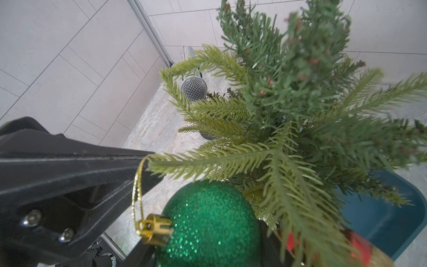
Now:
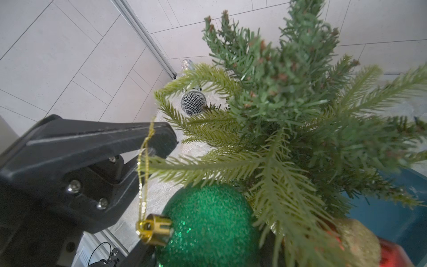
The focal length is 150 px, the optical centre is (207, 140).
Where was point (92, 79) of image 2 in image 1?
[82, 56]
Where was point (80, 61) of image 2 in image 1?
[70, 34]
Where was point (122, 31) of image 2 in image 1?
[118, 9]
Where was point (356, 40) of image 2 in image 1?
[352, 47]
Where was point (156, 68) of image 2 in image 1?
[152, 54]
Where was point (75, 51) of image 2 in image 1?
[64, 22]
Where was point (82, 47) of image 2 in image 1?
[73, 19]
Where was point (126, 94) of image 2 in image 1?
[119, 77]
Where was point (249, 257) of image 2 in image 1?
on the gripper
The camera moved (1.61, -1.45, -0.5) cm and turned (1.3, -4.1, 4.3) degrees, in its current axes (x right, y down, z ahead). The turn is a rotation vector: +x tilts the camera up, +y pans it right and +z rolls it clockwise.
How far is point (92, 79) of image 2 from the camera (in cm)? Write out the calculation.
Match in image 1: (82, 56)
Lens distortion: small, but non-square pixels can throw off triangulation
Estimated depth ~ 53.8 cm
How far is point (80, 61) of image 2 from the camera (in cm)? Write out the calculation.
Match in image 1: (70, 34)
Lens distortion: small, but non-square pixels can throw off triangulation
Estimated depth ~ 50.1 cm
